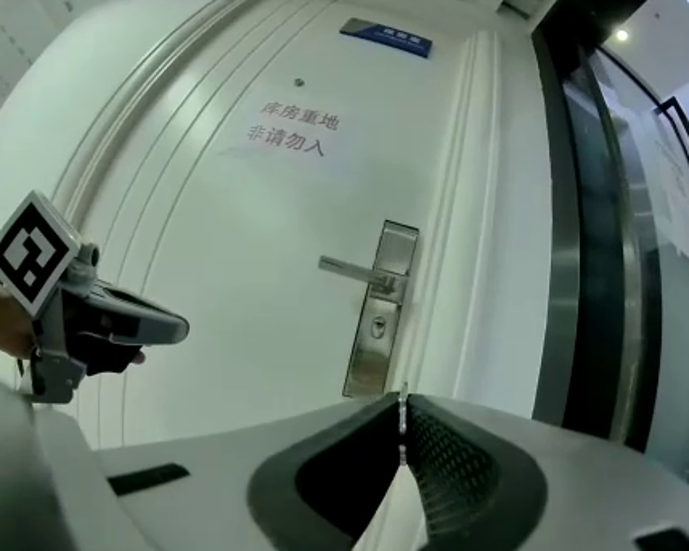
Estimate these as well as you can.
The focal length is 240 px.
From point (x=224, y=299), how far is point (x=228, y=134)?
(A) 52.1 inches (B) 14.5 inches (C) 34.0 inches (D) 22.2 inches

B

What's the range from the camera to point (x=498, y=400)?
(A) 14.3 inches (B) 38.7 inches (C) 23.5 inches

A

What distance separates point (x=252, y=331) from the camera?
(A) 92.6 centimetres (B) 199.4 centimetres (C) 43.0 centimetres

C

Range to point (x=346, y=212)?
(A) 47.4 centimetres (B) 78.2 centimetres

A

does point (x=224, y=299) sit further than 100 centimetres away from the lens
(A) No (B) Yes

A

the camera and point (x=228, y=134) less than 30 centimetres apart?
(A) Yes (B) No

B

